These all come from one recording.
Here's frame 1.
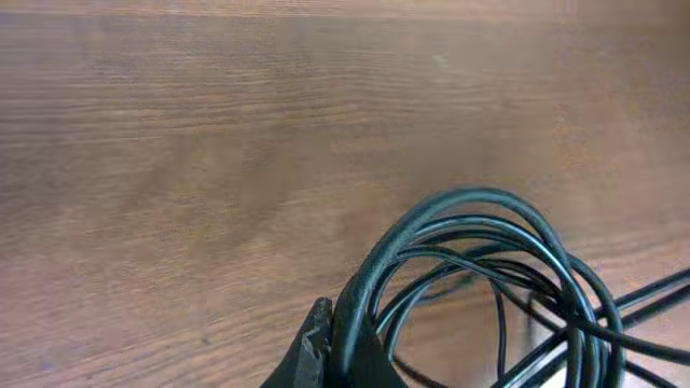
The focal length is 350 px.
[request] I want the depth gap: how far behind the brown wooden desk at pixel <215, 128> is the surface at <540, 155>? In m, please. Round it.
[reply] 0.07 meters
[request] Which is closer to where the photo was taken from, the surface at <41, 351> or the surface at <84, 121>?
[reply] the surface at <41, 351>
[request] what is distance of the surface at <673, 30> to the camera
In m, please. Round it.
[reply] 0.46 meters
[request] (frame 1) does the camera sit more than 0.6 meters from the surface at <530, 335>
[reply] nope
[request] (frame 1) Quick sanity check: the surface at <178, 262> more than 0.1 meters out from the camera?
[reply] yep
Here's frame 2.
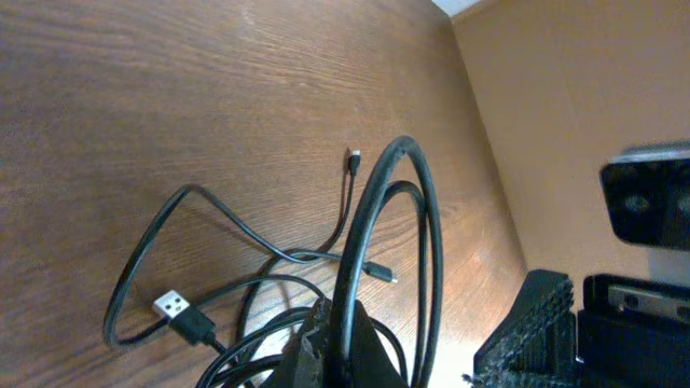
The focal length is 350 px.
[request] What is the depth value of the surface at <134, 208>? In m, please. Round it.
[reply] 0.17 meters
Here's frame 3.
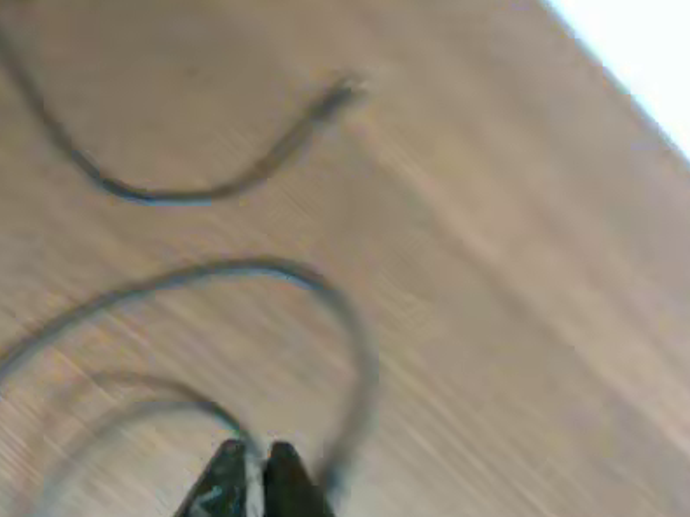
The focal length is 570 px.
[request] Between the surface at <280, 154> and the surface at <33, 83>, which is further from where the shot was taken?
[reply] the surface at <280, 154>
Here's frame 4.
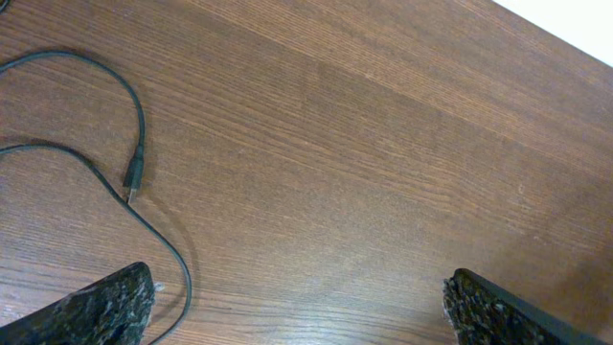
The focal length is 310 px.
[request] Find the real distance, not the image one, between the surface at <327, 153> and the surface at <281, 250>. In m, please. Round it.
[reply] 0.11 meters
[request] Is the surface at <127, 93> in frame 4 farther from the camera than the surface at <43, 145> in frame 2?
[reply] yep
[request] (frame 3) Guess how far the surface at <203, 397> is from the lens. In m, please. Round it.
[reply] 0.26 meters
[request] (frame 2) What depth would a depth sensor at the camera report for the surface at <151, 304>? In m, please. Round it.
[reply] 0.17 meters
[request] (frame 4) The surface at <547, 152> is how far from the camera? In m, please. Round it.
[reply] 0.39 meters
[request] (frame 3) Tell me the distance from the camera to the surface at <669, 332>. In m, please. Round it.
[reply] 0.37 meters
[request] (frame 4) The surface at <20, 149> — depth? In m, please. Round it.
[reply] 0.24 meters
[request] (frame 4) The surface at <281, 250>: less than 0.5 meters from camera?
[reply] yep
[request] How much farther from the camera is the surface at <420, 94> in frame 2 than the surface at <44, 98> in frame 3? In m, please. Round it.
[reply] 0.31 meters
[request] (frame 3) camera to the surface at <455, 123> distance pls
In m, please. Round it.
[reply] 0.32 meters
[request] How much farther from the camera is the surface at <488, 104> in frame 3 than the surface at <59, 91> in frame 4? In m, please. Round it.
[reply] 0.07 meters
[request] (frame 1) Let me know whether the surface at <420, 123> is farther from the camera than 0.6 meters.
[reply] nope
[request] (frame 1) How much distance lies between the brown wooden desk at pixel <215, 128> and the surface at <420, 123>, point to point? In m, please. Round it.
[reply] 0.17 meters
